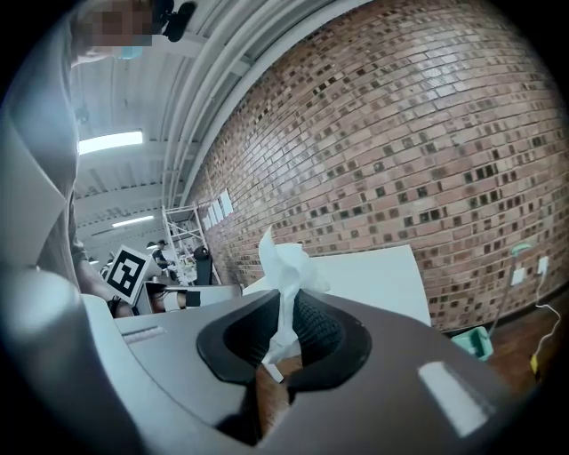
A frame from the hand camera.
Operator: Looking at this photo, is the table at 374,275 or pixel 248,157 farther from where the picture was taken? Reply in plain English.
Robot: That would be pixel 248,157.
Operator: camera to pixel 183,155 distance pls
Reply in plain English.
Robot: 166 centimetres from the camera.
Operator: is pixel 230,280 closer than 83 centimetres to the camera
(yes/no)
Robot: No.
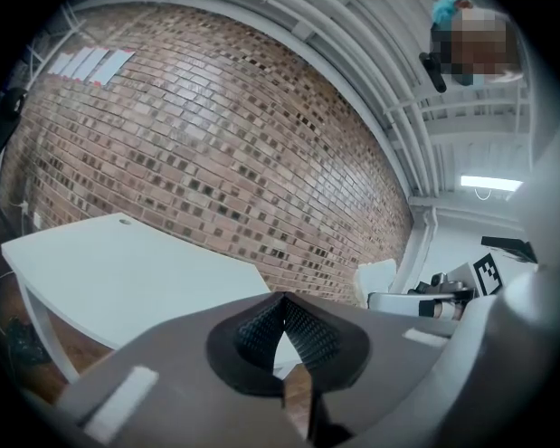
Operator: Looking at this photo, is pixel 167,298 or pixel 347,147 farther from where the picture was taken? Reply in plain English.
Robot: That would be pixel 347,147.
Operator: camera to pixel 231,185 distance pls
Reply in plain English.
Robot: 70 centimetres from the camera.
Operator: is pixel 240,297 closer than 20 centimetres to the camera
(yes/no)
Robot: No.
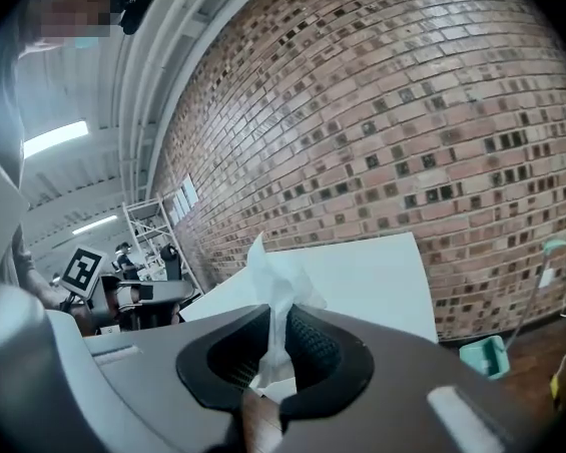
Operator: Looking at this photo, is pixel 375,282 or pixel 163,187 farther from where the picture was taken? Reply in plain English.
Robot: That would be pixel 163,187.
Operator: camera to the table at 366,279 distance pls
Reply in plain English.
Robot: 37 centimetres from the camera.
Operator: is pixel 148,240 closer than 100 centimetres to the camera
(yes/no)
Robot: No.
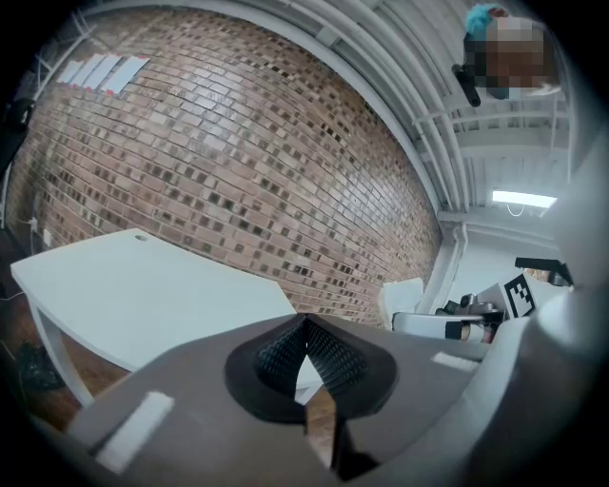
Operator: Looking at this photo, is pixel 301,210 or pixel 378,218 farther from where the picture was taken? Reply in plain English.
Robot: That would be pixel 378,218.
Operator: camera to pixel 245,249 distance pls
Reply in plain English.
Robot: 73 centimetres from the camera.
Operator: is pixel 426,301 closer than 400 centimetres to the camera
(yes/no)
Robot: Yes.
